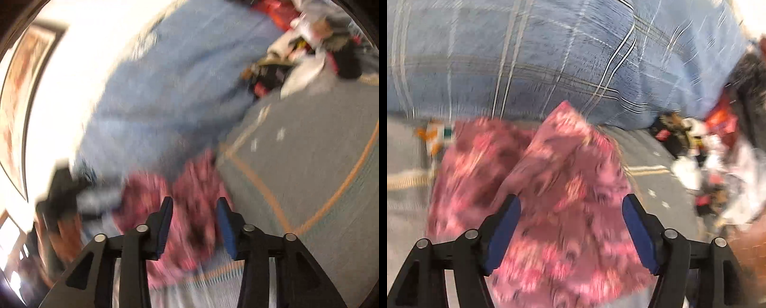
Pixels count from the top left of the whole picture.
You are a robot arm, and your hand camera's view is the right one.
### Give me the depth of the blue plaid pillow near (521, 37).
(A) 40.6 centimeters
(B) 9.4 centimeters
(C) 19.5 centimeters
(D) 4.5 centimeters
C

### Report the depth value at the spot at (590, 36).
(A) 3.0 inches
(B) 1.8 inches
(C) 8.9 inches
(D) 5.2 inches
C

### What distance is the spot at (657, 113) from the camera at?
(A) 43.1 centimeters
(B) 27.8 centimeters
A

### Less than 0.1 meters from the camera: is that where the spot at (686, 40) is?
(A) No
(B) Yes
A

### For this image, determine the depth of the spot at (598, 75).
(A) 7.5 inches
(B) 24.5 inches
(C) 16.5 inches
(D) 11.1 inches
D

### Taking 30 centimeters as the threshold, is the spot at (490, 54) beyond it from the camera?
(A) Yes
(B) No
B

